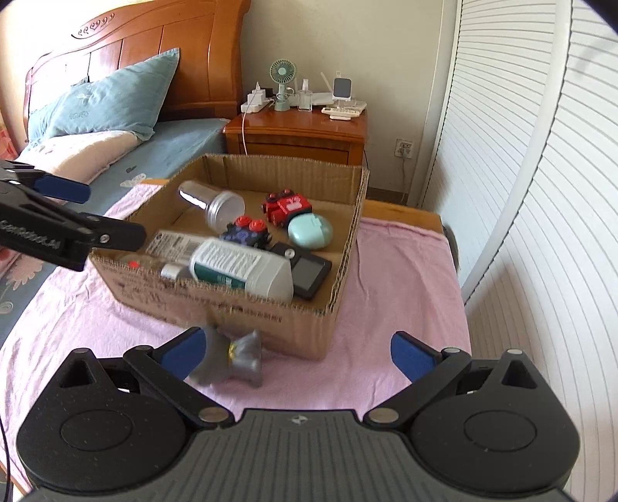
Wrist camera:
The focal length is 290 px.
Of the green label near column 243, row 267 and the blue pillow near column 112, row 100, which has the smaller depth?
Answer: green label
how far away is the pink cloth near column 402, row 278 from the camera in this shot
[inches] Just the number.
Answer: 12.8
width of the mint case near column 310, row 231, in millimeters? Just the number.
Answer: 54
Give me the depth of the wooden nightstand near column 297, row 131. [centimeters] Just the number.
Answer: 85.3
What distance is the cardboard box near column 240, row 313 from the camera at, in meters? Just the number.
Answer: 0.222
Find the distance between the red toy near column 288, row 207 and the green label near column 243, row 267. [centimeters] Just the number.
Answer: 14.5
